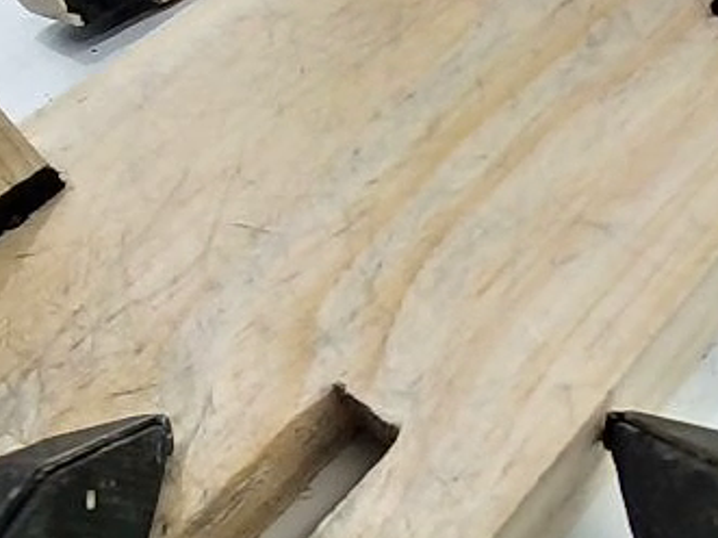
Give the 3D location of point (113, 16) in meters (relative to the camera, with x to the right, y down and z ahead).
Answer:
(-0.083, -0.084, 0.252)

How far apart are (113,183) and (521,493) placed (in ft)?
0.35

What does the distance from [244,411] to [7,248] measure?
7.0 cm

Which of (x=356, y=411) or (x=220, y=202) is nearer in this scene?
(x=356, y=411)

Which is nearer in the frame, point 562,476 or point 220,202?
point 562,476

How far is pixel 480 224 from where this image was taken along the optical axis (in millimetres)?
115

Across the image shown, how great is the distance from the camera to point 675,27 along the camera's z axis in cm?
13.7

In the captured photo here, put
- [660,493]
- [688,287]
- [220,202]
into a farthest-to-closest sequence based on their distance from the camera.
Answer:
[220,202] > [688,287] > [660,493]

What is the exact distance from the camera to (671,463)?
7.3cm

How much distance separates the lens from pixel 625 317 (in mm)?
96

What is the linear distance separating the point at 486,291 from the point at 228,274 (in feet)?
0.15

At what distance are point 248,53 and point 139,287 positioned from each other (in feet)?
0.24

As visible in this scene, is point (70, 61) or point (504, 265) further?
point (70, 61)

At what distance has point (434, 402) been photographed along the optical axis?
93 millimetres

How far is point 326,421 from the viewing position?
10.0 centimetres

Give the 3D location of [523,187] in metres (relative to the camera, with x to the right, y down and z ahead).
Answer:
(0.029, -0.014, 0.118)

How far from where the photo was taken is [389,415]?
3.67 inches

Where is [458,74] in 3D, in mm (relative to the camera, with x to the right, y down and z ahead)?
(21, -39, 144)

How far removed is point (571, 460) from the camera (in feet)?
0.29

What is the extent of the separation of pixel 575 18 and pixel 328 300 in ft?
0.27

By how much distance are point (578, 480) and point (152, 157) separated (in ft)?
0.36

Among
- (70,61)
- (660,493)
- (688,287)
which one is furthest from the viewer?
(70,61)

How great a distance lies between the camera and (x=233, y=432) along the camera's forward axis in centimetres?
9.7
